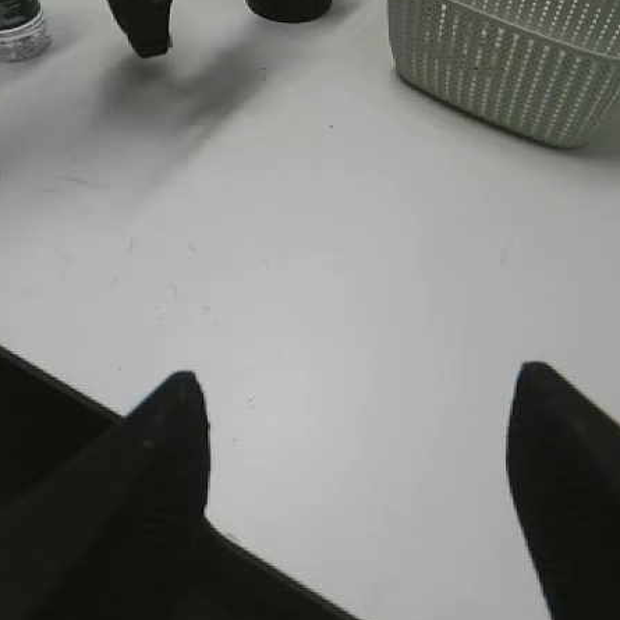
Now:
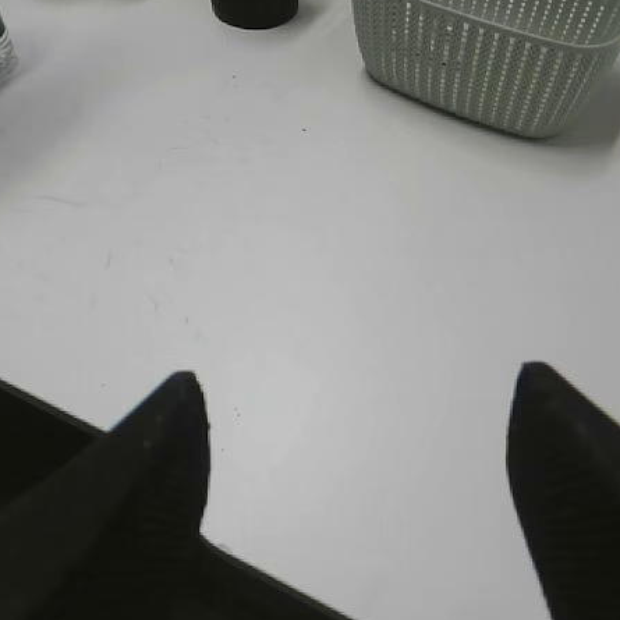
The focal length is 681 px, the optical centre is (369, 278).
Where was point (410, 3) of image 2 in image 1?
[445, 5]
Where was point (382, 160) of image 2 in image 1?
[408, 161]
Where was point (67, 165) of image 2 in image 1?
[95, 147]
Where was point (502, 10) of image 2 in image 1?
[536, 17]
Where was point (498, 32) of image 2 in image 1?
[532, 39]
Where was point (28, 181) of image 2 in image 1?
[55, 161]
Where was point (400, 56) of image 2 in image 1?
[432, 57]
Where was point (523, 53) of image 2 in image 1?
[556, 62]
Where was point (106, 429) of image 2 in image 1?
[122, 413]
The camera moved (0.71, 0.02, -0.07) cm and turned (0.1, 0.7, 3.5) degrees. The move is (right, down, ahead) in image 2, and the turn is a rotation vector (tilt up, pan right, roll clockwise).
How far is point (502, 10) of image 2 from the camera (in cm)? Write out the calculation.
Same point in image 1: (536, 17)
Lens distortion: small
Corrected for the turn = (536, 17) rotated by (-0.1, -0.7, -3.5) degrees = (511, 10)
Shift in x = 511 - 502 = 9 px, too small to triangulate
Depth ≈ 59.7 cm
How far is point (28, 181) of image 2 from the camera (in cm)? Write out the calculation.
Same point in image 1: (55, 161)
Lens distortion: small
Corrected for the turn = (55, 161) rotated by (-0.1, -0.7, -3.5) degrees = (38, 181)
Shift in x = 38 - 28 = 10 px
Pixels from centre = 38 - 369 = -331 px
Depth = (focal length · move right - pixels from centre · move ahead) / shift = (681 · 0.71 - (-331) · (-0.07)) / 10 = (483.51 - 23.17) / 10 = 460.34 / 10 = 46.0 cm
